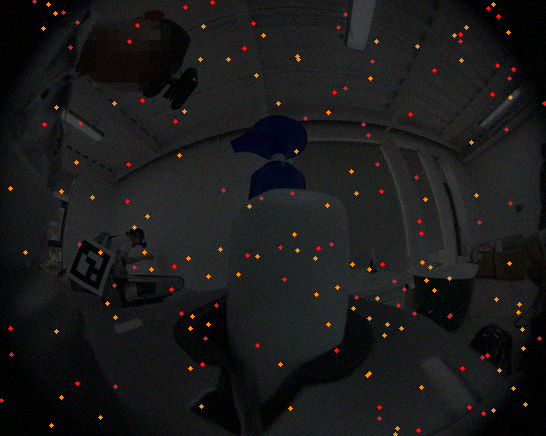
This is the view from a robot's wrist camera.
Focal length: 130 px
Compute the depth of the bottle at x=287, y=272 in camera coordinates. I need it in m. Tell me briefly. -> The depth is 0.05 m.
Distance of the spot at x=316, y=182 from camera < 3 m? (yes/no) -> yes
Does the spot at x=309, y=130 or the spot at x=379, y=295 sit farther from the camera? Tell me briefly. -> Probably the spot at x=309, y=130.
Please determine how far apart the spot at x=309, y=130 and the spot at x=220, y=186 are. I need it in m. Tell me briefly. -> Just about 1.34 m.
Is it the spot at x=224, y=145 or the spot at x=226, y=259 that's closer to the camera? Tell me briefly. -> The spot at x=226, y=259 sits closer.
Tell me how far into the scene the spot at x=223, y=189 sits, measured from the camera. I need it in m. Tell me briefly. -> It's roughly 1.40 m from the lens.
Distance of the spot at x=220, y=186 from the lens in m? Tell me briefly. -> 1.42 m or so.
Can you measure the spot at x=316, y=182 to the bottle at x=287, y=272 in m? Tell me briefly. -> About 1.57 m, straight-line.
